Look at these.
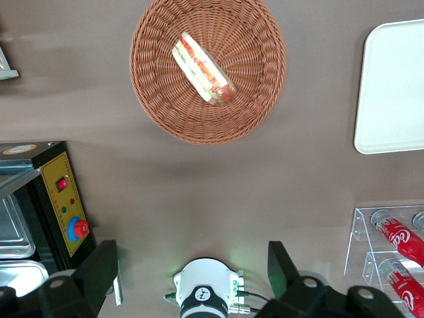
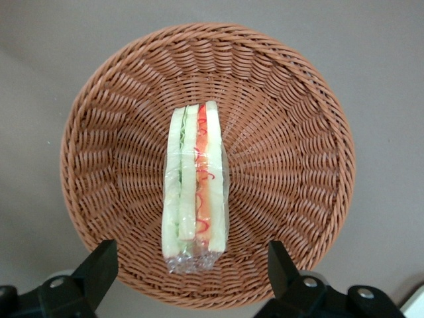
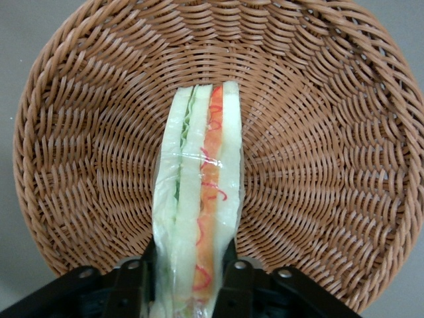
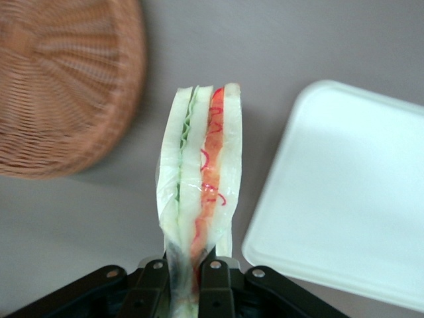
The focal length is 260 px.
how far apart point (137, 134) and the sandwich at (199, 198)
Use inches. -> Estimated: 8.5in.
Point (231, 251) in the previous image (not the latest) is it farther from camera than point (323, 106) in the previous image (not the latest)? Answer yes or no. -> No.
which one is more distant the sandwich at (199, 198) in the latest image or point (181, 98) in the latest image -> Point (181, 98) in the latest image is more distant.
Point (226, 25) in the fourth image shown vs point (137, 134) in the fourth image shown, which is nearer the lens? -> The closer one is point (226, 25) in the fourth image shown.
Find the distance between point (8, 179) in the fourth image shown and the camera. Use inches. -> Approximately 14.2in.
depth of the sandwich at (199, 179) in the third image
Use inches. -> Its depth is about 5.6in.
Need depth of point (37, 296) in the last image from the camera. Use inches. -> Looks like 17.4in.
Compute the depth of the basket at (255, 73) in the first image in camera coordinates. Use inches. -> 20.4in, roughly.
